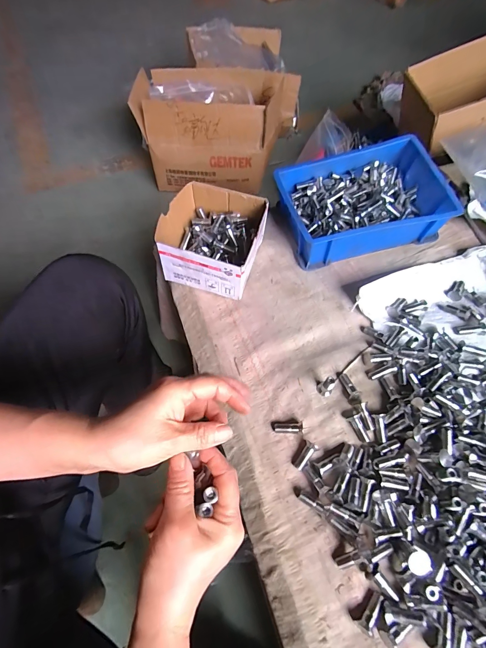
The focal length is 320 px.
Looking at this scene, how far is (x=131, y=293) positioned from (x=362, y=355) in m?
0.330

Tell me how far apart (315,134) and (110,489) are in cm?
102.4

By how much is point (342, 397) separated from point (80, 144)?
1.402m

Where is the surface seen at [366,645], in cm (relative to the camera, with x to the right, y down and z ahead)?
(12.0, 31.0, 31.1)

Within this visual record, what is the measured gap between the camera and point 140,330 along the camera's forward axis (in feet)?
1.503

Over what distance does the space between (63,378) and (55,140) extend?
4.356ft

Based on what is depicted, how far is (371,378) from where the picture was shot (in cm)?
44.6

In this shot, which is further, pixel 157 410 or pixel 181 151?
pixel 181 151

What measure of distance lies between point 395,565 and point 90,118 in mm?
1680

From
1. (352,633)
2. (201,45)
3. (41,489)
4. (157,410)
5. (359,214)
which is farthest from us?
(201,45)

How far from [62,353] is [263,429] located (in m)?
0.259

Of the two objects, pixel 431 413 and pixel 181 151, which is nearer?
pixel 431 413

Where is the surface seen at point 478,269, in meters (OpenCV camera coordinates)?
(0.395, -0.092, 0.541)

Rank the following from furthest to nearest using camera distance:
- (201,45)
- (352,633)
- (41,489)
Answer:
(201,45) → (41,489) → (352,633)

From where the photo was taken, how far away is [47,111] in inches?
53.09

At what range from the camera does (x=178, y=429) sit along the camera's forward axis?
25.1 cm

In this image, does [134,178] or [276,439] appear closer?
[276,439]

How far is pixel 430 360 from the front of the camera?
0.444 metres

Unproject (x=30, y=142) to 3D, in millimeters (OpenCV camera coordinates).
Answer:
(-828, -706, 1258)

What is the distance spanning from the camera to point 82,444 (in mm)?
236

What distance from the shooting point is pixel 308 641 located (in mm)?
313

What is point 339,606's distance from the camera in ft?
1.064

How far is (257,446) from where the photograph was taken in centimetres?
39.6
